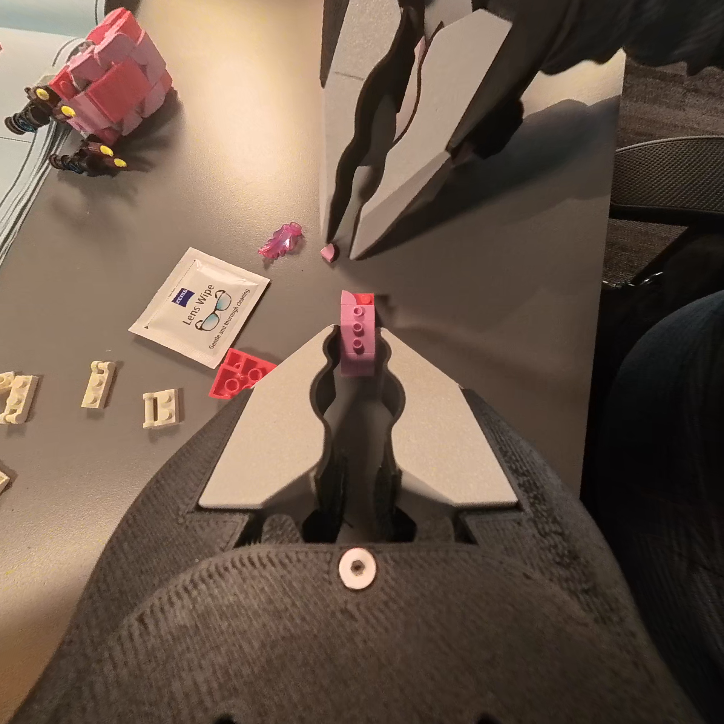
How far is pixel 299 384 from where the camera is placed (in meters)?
0.097

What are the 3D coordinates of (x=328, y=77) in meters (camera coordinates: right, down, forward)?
(-0.015, -0.125, 0.133)

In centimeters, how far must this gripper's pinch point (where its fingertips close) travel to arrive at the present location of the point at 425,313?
3.5

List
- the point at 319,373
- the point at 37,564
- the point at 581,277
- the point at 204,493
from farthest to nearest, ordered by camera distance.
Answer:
the point at 581,277
the point at 37,564
the point at 319,373
the point at 204,493

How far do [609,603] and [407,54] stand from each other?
0.623 feet

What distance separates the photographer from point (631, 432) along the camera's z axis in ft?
0.638

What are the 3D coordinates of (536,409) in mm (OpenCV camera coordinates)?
(84, 23, 145)

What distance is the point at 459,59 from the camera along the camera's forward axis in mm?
115

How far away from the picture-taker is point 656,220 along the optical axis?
27.4 cm

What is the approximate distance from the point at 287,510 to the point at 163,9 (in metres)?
0.361

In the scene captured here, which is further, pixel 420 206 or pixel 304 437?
pixel 420 206

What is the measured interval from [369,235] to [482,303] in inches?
2.71

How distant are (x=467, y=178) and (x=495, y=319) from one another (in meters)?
0.093

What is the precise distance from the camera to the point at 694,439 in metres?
0.160

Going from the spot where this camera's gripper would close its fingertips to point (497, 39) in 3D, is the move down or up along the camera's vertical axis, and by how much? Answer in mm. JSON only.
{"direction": "up", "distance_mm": 101}

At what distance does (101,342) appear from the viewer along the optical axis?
153 millimetres

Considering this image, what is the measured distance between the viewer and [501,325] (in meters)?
0.157

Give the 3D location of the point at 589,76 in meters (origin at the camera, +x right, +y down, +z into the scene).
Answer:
(0.156, -0.196, 0.208)

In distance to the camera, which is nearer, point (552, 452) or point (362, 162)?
point (552, 452)

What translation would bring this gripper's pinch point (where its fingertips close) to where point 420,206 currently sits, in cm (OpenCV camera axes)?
(3.4, -7.6, 2.6)

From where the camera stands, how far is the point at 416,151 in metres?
0.129

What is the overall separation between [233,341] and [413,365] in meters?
0.097

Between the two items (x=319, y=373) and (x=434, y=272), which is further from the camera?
(x=434, y=272)

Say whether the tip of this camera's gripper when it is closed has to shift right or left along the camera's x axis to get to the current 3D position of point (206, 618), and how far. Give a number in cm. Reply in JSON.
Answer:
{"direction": "left", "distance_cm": 2.3}

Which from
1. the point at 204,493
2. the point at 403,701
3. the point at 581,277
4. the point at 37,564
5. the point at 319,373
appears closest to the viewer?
the point at 403,701

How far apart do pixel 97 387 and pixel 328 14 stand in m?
0.192

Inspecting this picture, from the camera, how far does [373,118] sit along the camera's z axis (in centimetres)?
14.6
